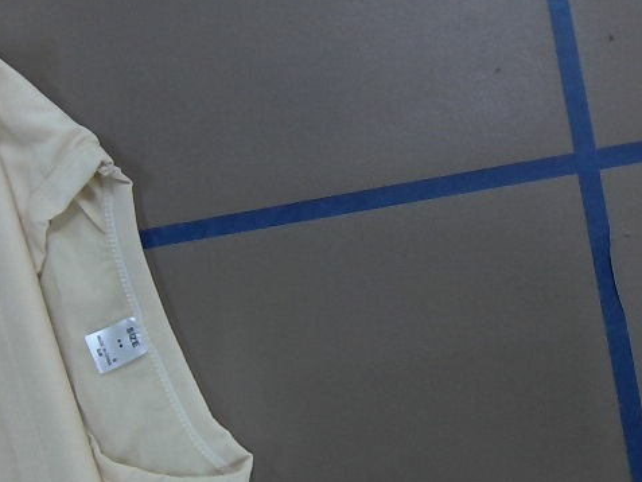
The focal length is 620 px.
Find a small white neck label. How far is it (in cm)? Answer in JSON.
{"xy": [116, 343], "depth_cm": 30.7}
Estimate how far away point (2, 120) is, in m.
0.321
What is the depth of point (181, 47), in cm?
31.7
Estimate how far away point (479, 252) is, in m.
0.295
